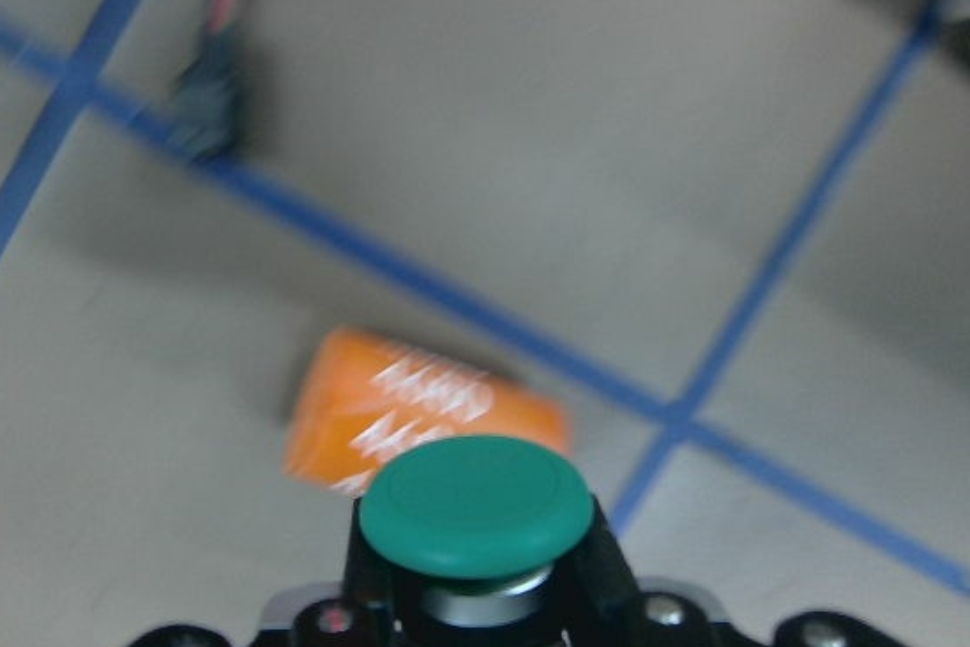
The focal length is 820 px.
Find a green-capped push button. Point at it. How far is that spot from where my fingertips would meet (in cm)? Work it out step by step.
Where the fingertips would meet: pixel (473, 544), depth ≈ 16.0 cm
Green-capped push button: pixel (465, 508), depth ≈ 13.1 cm
Ahead = object depth - fingertip depth = 13.1 - 16.0 = -2.9 cm
Right of the fingertips ≈ -0.3 cm
Down from the fingertips ≈ -1.6 cm
Straight-line distance = √(ahead² + right² + down²) = √((-2.9)² + (-0.3)² + (-1.6)²) = 3.3 cm
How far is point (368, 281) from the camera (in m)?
0.28
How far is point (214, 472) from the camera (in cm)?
28.0
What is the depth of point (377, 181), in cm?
27.3
